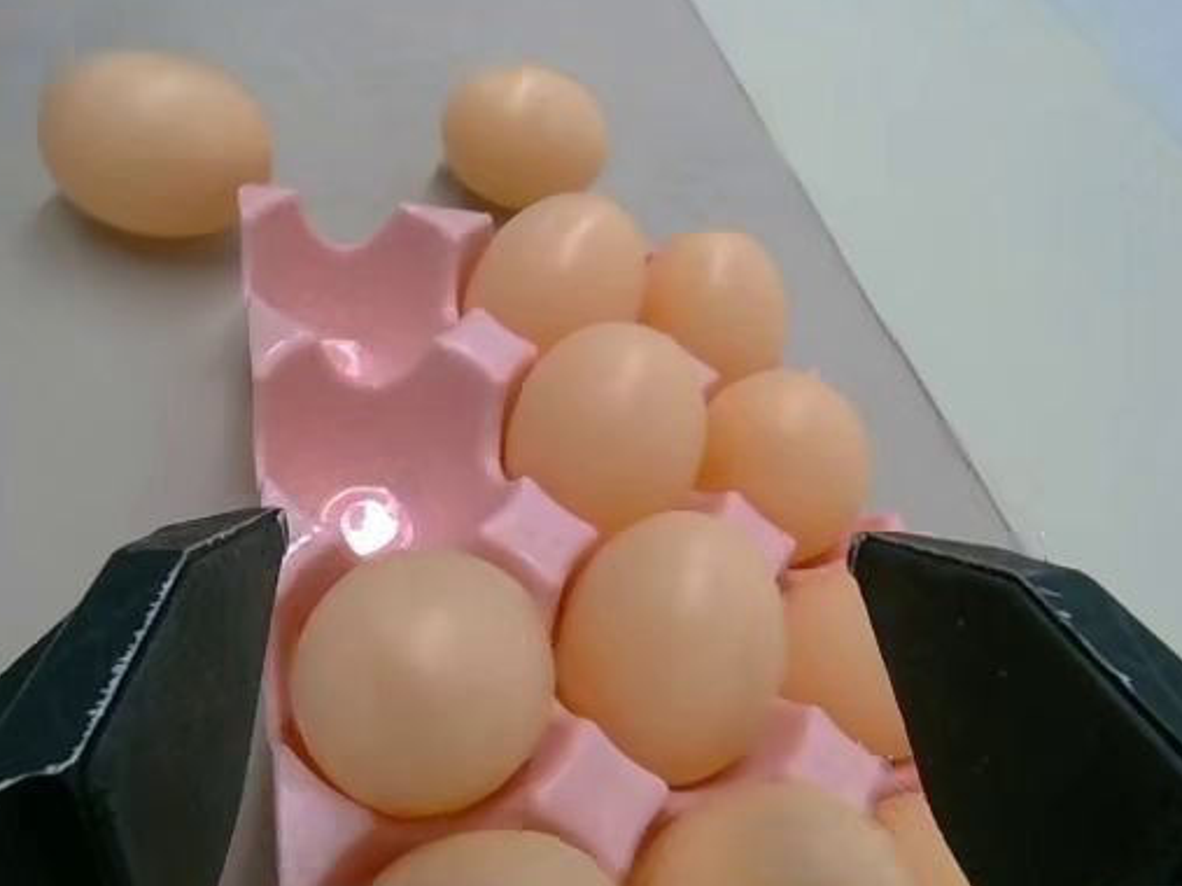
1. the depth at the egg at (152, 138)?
Looks like 20 cm.
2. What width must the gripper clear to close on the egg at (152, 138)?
I'd say 5 cm.
